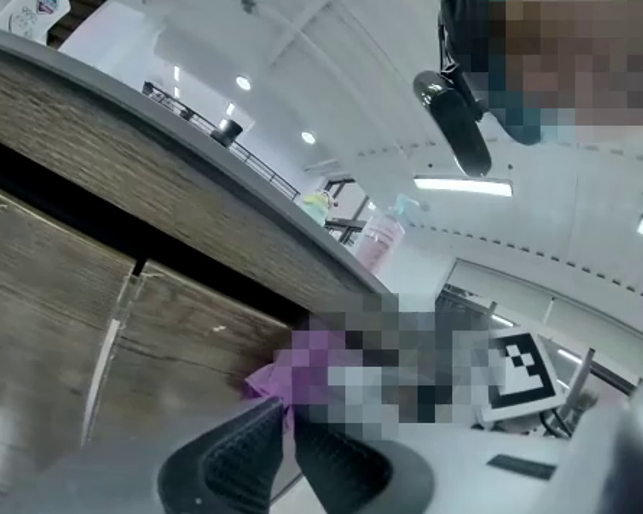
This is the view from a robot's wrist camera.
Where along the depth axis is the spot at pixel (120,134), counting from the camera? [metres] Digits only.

0.091

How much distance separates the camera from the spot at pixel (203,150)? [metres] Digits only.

0.119

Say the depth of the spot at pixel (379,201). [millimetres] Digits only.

3923

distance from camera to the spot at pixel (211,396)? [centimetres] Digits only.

16.5

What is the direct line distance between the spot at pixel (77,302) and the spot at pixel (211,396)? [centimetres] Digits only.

14.5

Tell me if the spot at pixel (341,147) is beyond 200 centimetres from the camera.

yes

